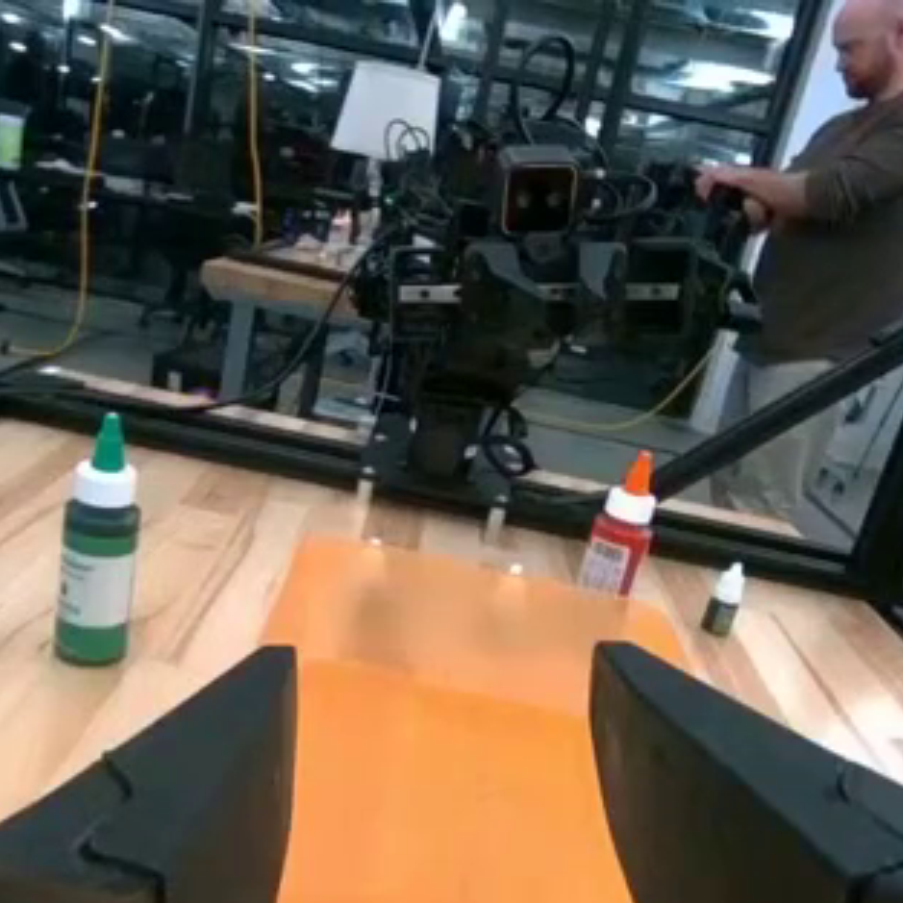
### The green bottle — how wide is it in reality? Answer in a sentence.
A grasp on the green bottle requires a jaw opening of about 3.2 centimetres.

### Okay, and how long is the green bottle? Answer in a sentence.
Based on the photo, the length of the green bottle is estimated at 12.2 centimetres.

### please estimate depth for the green bottle
Answer in a sentence.
The distance between the lens and the green bottle is 42.2 centimetres.

